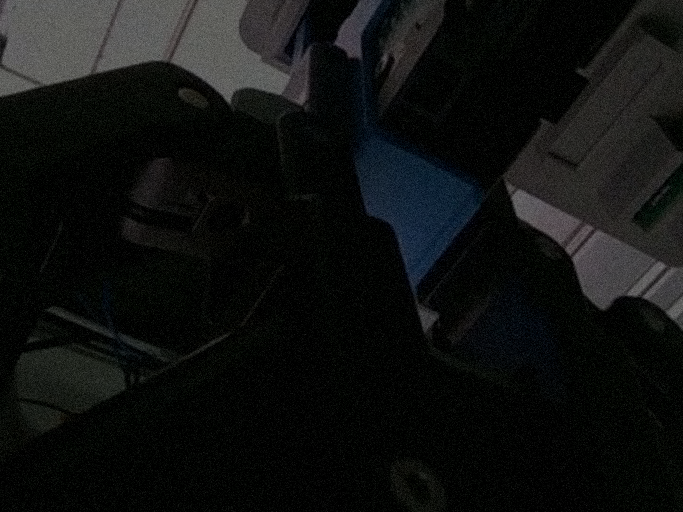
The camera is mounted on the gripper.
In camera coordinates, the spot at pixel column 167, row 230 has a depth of 10.8 cm.
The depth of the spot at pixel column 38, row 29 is 26.3 cm.
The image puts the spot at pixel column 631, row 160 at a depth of 27.2 cm.
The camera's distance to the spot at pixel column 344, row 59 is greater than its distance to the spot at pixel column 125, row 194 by 3.6 cm.
